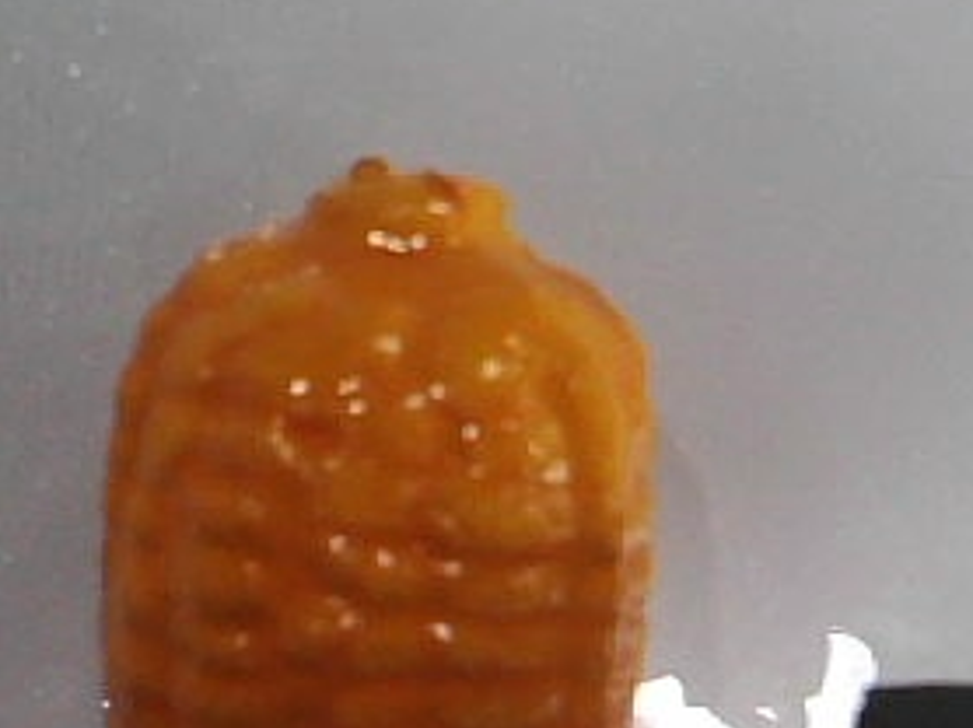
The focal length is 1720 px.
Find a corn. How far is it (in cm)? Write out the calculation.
Location: (376, 572)
Endpoints: (113, 700), (628, 700)
Span in the image = 628 − 113 = 515 px
True span ≈ 3.8 cm
Depth = focal length × true span / span in the image = 1720 × 3.8 / 515 = 12.7 cm
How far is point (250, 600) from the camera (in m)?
0.119
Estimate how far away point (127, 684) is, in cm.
12.8
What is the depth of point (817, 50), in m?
0.159
